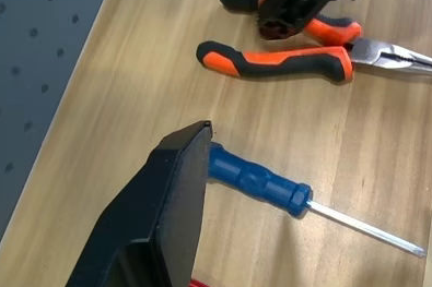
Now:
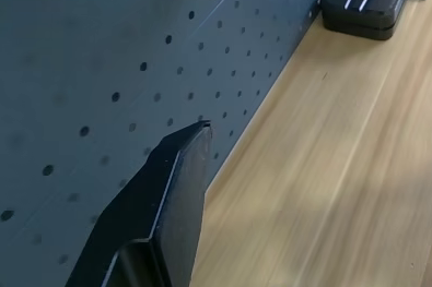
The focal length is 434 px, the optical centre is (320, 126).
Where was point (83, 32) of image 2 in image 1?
out of view
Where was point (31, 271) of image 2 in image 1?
out of view
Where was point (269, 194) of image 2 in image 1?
[167, 25]
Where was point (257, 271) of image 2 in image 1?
[167, 111]
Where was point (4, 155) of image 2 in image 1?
out of view
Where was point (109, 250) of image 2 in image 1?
on the gripper
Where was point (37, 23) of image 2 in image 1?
out of view
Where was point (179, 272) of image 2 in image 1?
on the gripper
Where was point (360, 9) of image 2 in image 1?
out of view
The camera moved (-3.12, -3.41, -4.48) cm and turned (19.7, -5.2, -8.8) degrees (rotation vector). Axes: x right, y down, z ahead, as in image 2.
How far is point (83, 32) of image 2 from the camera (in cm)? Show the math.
Same point in image 1: out of view, so can't triangulate
Depth by eye ≈ 19.6 cm
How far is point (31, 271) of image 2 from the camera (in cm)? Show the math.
Same point in image 1: out of view, so can't triangulate
Depth by eye ≈ 20.9 cm
